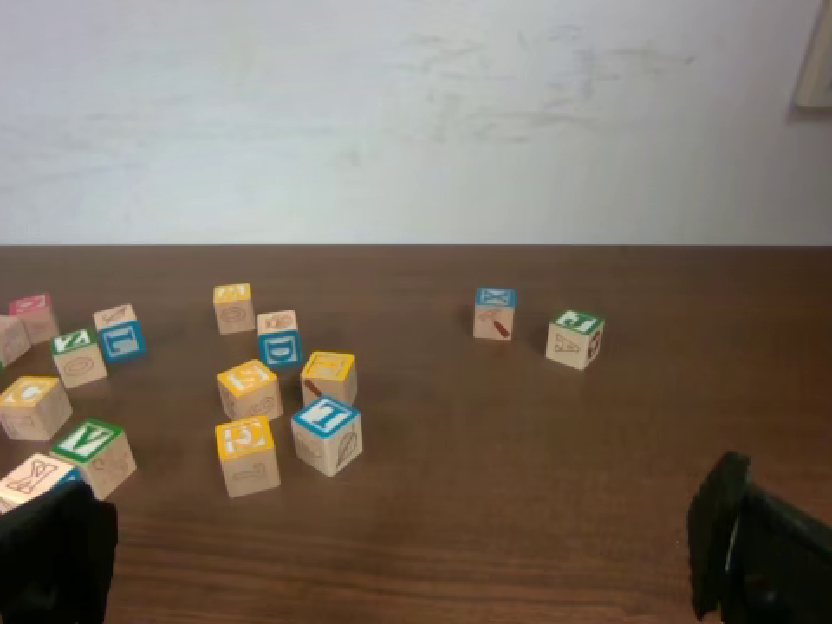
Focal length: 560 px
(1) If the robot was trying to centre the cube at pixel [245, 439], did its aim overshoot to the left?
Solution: no
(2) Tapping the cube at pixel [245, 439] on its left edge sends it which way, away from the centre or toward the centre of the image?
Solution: toward the centre
